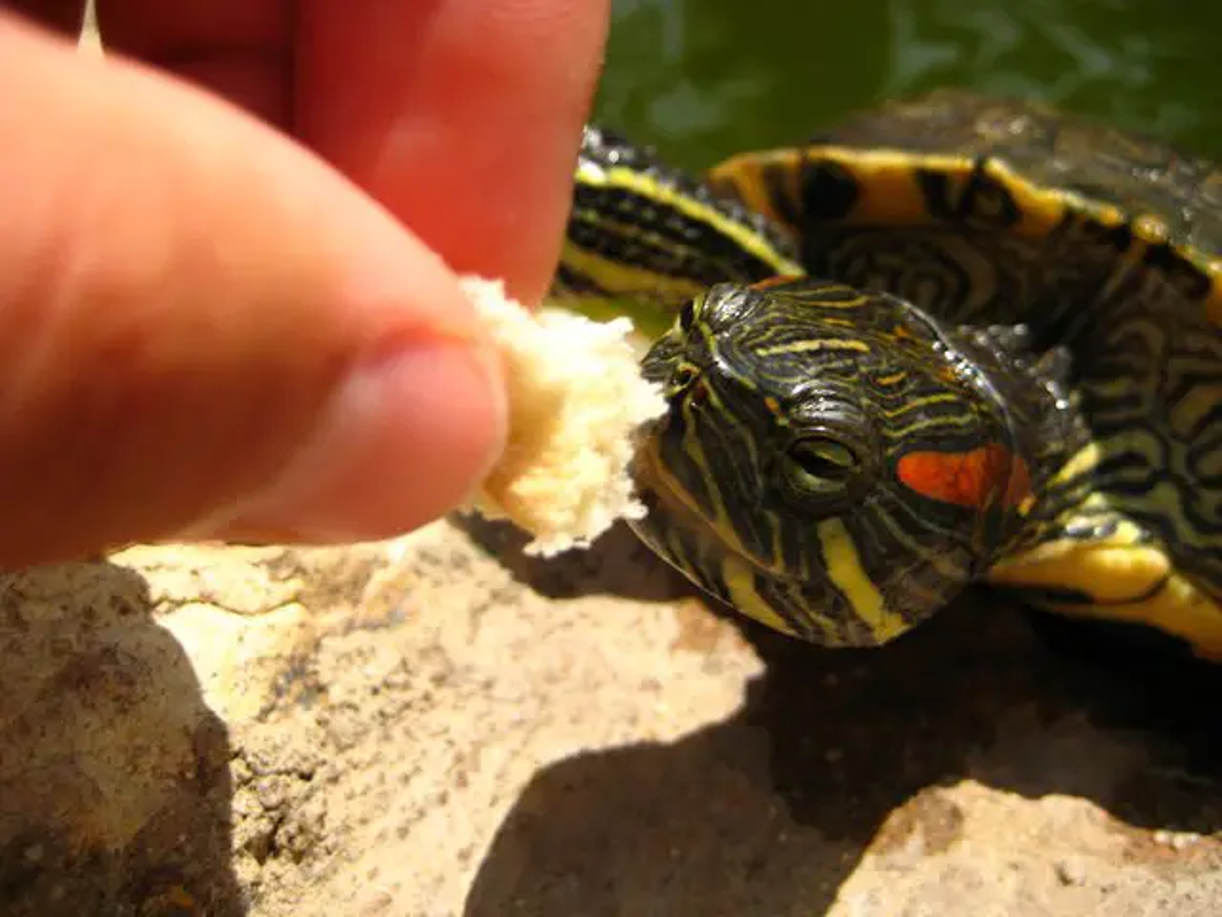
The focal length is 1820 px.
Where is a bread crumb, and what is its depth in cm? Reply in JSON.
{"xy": [564, 421], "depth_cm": 12.2}
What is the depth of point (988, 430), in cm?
16.1
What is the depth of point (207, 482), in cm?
10.3
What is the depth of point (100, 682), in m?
0.136
